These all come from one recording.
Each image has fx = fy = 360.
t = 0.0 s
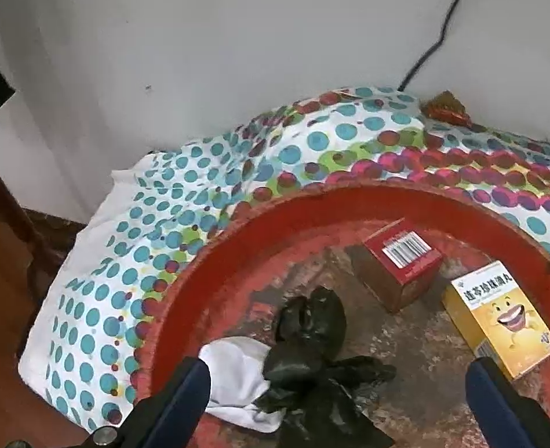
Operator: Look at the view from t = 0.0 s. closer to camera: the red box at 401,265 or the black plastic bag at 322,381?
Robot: The black plastic bag
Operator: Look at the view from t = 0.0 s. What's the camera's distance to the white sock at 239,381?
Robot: Approximately 0.191 m
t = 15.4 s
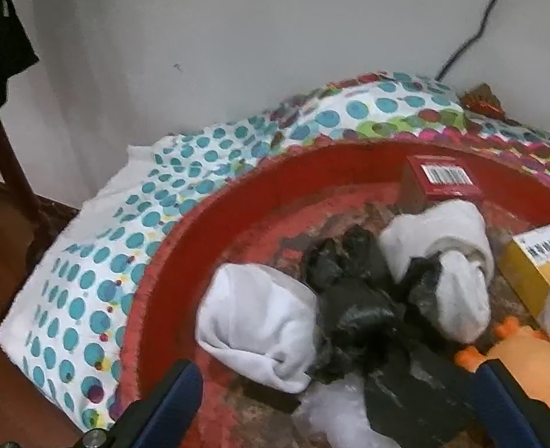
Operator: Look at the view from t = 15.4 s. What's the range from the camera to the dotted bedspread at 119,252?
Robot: Approximately 0.385 m
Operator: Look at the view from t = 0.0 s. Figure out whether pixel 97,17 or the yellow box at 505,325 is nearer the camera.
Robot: The yellow box at 505,325
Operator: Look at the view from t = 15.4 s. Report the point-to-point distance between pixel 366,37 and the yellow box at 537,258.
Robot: Approximately 0.386 m
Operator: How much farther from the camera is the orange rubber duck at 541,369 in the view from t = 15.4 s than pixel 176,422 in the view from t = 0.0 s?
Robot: 0.034 m
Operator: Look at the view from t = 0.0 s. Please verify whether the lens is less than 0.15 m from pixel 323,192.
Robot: No
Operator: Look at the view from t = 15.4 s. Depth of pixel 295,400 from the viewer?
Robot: Approximately 0.159 m
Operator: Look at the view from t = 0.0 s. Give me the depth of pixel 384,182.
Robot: Approximately 0.302 m
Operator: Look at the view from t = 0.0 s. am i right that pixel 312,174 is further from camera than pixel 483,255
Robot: Yes
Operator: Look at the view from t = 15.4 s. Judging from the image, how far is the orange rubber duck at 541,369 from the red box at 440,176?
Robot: Approximately 0.138 m
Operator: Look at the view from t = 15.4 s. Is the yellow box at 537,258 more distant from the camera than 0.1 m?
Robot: Yes
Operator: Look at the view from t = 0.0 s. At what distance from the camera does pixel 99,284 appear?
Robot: Approximately 0.435 m
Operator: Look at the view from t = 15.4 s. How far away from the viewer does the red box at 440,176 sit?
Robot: Approximately 0.214 m
